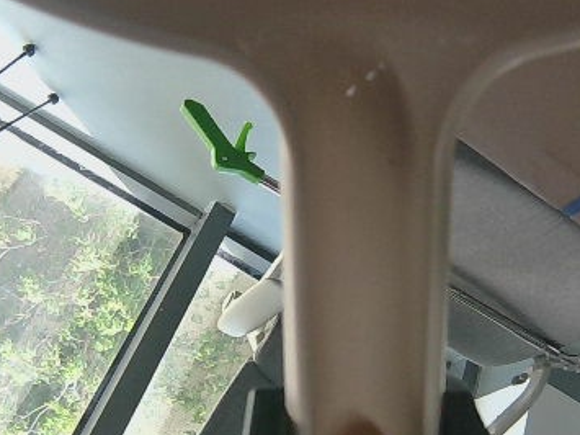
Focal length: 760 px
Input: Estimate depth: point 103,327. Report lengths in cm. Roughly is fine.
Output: About 204cm.
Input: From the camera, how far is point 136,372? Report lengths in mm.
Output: Close to 1927mm.
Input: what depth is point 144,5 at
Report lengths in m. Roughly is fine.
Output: 0.14m, roughly.
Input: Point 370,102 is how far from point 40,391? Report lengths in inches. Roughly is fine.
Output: 77in or so.
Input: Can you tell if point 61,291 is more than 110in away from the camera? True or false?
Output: false
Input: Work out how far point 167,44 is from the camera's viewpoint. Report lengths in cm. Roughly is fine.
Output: It's about 14cm away.
